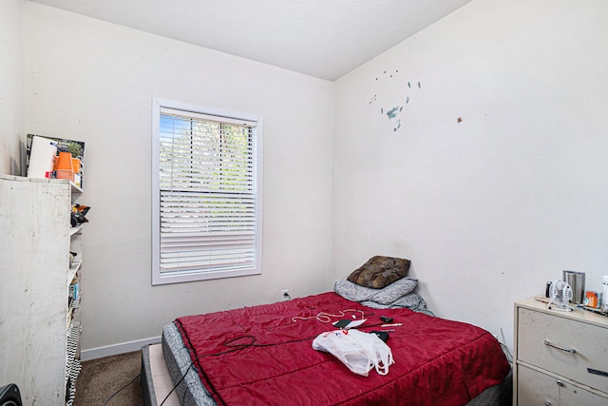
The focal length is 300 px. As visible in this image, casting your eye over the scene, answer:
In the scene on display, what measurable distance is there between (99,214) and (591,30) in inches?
140

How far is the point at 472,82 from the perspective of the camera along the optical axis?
7.33 feet

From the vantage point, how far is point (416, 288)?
2602mm

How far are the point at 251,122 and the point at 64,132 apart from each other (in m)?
1.59

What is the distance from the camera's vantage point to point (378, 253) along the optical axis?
300cm

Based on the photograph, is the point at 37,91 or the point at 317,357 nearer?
the point at 317,357

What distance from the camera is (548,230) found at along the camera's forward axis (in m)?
1.82

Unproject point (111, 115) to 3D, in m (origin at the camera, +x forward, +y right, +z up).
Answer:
(2.55, -1.63, 0.74)

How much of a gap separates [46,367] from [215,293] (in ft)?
5.31

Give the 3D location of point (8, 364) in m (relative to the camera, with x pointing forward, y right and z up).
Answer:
(1.33, -1.32, -0.72)

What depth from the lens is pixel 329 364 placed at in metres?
1.52

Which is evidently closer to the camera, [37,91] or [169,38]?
[37,91]

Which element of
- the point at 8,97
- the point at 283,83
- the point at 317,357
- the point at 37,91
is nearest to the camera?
the point at 317,357

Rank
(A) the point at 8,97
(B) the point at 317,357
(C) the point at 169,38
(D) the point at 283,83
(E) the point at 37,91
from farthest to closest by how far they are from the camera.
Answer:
(D) the point at 283,83
(C) the point at 169,38
(E) the point at 37,91
(A) the point at 8,97
(B) the point at 317,357

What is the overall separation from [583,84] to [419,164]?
3.74 ft

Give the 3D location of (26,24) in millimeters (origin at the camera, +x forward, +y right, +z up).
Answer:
(2252, -2085, 1340)

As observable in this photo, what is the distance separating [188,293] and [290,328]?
132 centimetres

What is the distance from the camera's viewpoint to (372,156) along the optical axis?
3.11 meters

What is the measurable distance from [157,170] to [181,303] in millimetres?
1258

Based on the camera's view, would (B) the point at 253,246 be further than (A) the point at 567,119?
Yes

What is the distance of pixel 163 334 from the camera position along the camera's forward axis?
2.00 meters

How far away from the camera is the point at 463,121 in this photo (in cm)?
229

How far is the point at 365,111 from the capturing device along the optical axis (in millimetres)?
3217
